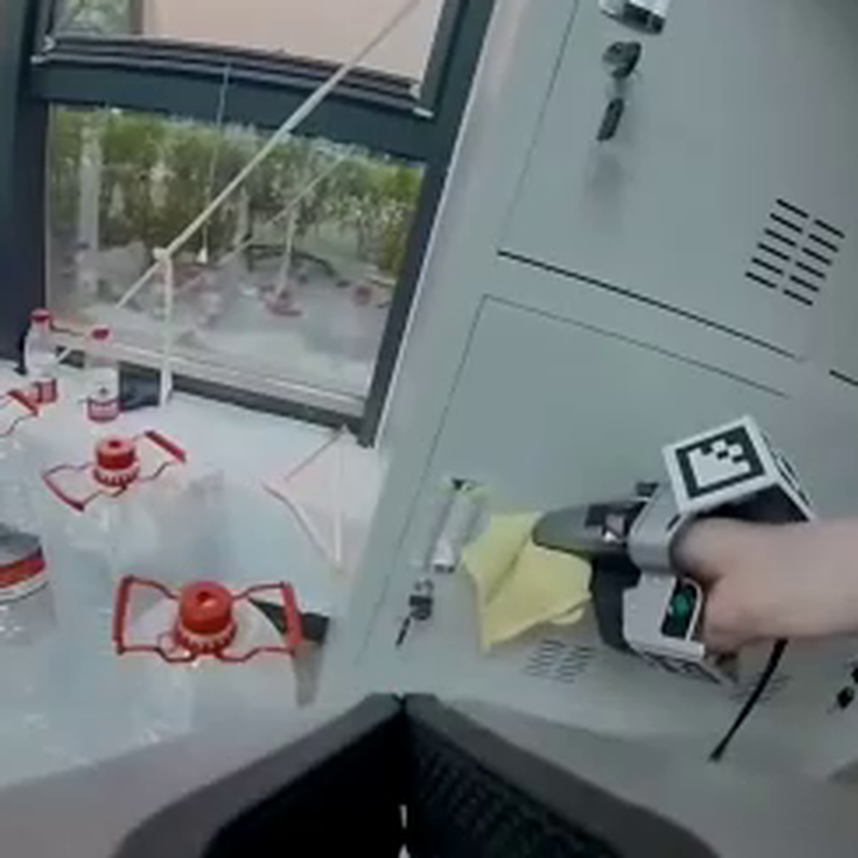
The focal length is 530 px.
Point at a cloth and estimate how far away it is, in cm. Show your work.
Pixel: (516, 576)
Endpoints: (504, 513), (540, 627)
Apparent size = sqrt((540 - 504)^2 + (627 - 513)^2) = 120 px
Real size ≈ 9.8 cm
Distance = focal length * real size / apparent size = 530 * 9.8 / 120 = 43.3 cm
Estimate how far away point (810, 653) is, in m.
0.509
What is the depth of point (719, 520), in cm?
29.9
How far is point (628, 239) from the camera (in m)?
0.326
